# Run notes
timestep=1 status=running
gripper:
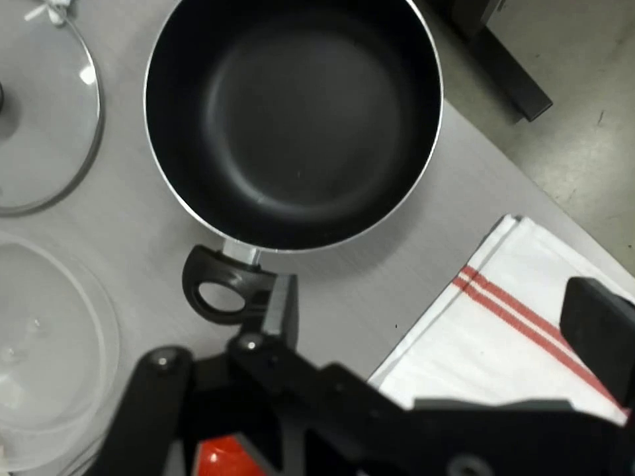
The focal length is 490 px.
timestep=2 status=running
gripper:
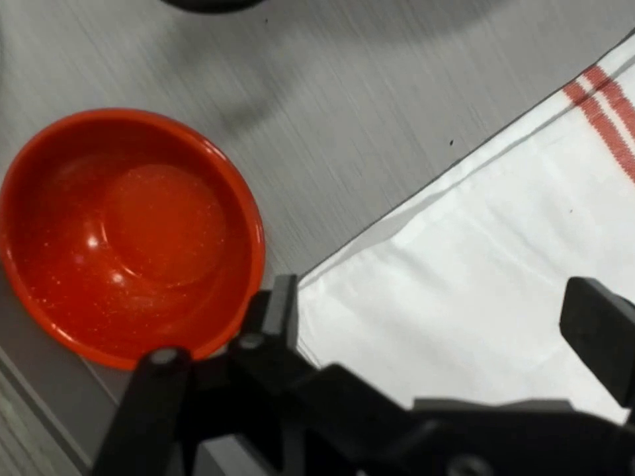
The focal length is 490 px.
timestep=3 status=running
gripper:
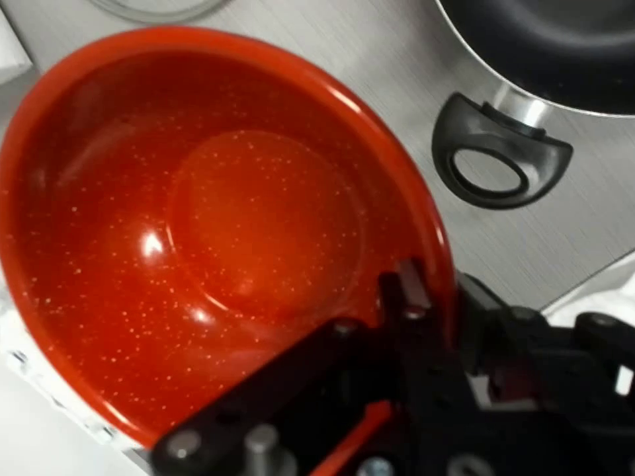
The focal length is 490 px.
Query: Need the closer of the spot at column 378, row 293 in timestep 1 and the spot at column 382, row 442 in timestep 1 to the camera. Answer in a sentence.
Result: The spot at column 382, row 442 in timestep 1 is closer to the camera.
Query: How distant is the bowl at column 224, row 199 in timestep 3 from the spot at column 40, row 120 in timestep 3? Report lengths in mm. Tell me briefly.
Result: Around 73 mm.
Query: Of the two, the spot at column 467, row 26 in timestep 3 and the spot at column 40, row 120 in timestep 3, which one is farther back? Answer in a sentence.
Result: I'd go with the spot at column 467, row 26 in timestep 3.
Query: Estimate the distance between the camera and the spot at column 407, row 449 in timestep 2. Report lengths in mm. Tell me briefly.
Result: Around 77 mm.
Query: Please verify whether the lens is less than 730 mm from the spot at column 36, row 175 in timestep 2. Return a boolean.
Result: true
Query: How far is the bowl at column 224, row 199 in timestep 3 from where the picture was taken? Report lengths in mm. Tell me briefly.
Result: About 210 mm.
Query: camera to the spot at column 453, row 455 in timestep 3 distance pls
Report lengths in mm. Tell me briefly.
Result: Close to 73 mm.
